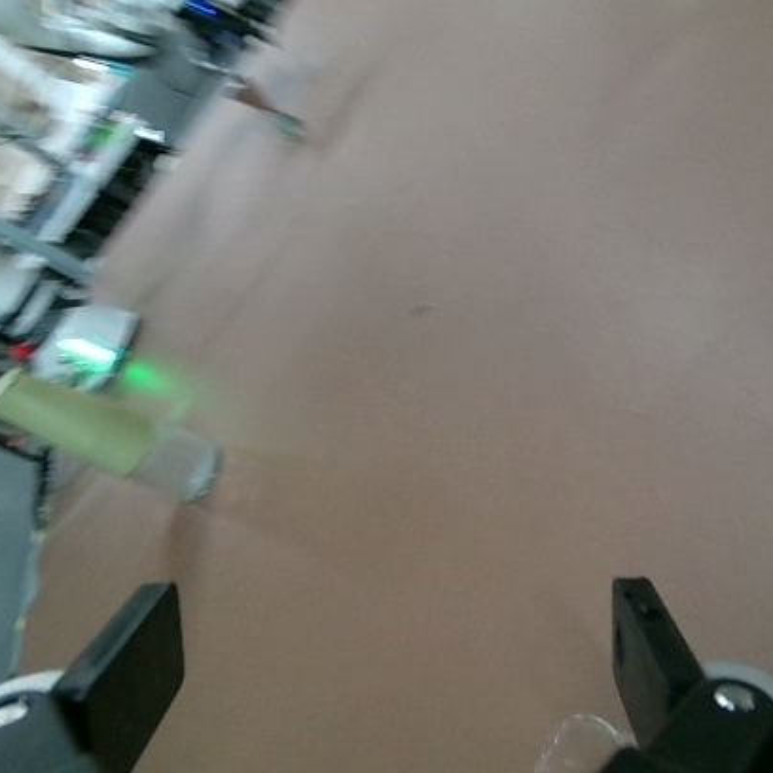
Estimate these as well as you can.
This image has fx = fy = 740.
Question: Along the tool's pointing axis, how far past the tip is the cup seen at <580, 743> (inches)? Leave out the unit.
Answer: 7.7

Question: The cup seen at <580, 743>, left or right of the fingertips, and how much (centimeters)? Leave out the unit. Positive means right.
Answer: 8.2

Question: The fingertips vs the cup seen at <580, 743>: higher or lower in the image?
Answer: higher

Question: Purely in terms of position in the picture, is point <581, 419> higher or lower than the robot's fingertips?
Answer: higher

